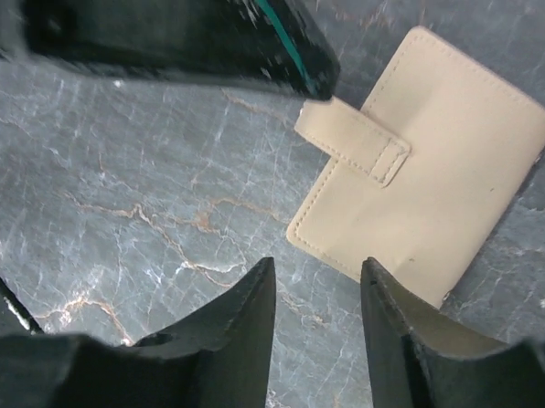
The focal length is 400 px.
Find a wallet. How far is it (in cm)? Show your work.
Position in the image: (436, 151)
Opposite edges: (332, 267), (469, 58)
Size in the image = √((469 - 332)² + (267 - 58)²) = 250 px
Physical size ≈ 10.7 cm
Distance = focal length × physical size / size in the image = 400 × 10.7 / 250 = 17.1 cm
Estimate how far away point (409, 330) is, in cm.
8.0
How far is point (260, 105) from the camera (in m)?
0.22
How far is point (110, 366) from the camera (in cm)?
3.9
